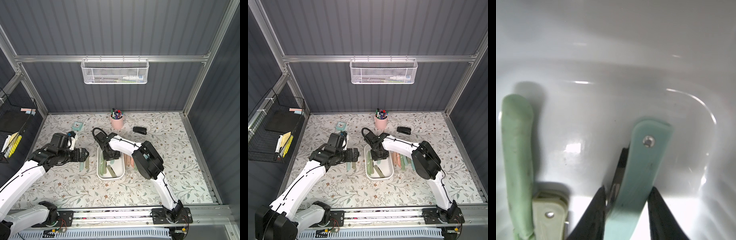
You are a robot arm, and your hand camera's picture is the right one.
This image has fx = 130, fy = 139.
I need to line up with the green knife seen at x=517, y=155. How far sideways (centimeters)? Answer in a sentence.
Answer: The left/right gap between the gripper fingers and the green knife seen at x=517, y=155 measures 5.9 cm to the left.
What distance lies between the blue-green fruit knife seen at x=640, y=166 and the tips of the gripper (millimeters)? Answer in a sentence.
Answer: The blue-green fruit knife seen at x=640, y=166 is located 31 mm from the end effector's fingertips.
